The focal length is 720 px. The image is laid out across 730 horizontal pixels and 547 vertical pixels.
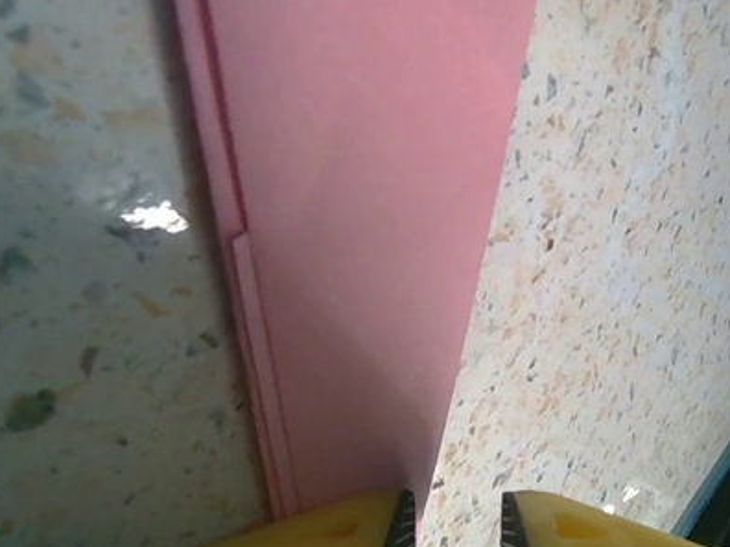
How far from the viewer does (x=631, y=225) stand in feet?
0.435

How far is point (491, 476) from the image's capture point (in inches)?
4.87

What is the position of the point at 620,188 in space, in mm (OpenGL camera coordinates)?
(45, 15, -123)

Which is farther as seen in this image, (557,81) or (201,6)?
(557,81)

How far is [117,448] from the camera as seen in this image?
6.5cm

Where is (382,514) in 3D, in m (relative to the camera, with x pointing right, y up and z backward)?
(0.002, -0.027, -0.081)

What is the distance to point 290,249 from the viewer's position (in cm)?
7.0

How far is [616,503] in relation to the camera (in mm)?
189

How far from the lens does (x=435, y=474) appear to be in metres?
0.109

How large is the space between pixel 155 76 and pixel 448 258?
4.6cm

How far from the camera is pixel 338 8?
6.5 centimetres

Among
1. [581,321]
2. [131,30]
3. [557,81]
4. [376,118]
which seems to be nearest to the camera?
[131,30]

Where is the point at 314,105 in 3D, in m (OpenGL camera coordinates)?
(-0.005, 0.015, -0.067)

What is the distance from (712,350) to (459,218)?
0.527ft

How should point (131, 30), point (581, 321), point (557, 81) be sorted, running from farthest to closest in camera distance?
point (581, 321), point (557, 81), point (131, 30)

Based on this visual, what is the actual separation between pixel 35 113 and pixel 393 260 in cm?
4.2

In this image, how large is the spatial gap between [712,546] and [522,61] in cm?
27.9

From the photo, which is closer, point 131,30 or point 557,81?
point 131,30

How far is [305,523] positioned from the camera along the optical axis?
0.079 m

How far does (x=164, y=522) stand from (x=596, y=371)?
98 mm

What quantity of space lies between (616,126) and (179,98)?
80mm

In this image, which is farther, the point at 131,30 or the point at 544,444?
the point at 544,444

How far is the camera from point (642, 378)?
6.68 inches
